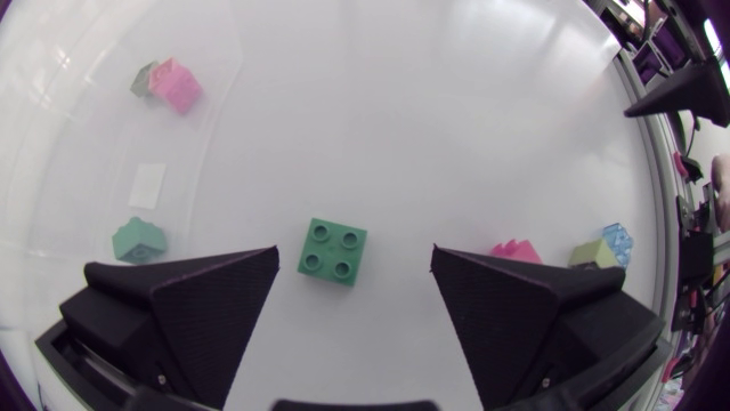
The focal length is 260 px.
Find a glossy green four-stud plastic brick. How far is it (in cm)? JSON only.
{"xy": [337, 250], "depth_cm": 13.3}
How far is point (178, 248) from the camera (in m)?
0.152
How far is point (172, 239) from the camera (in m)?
0.154
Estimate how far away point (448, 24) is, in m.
0.226
